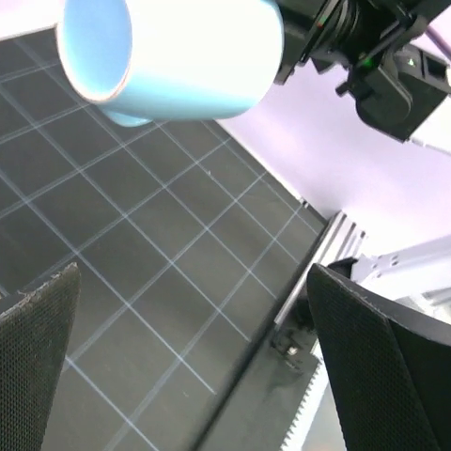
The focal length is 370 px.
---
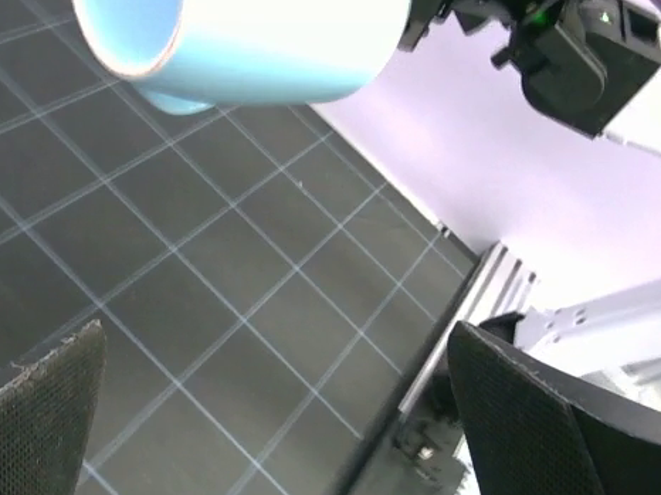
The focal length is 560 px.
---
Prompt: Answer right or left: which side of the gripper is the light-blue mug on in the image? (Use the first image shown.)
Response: left

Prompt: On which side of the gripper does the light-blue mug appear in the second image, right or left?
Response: left

